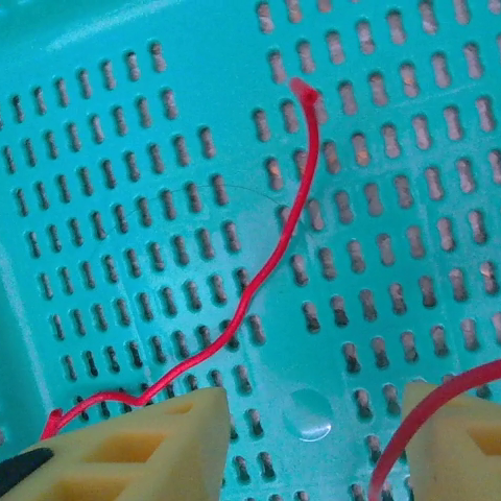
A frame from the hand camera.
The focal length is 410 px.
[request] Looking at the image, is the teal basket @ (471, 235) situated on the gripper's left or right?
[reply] right
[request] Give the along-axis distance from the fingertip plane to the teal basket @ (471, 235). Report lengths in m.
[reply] 0.038
